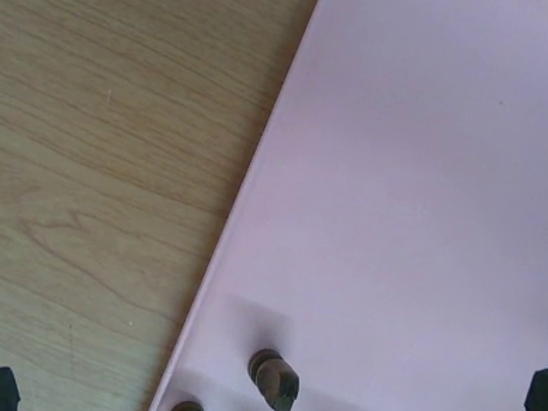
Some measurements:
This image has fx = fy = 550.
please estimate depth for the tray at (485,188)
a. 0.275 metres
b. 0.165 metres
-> a.
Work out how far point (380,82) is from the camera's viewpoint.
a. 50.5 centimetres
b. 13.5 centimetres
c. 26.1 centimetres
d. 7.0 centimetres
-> c.
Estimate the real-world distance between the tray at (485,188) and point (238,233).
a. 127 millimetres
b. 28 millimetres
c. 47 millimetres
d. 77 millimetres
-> a.
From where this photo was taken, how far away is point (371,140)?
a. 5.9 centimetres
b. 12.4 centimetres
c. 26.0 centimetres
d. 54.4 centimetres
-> c.
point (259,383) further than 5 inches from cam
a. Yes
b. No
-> a.
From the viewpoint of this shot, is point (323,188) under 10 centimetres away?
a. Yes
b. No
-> b.
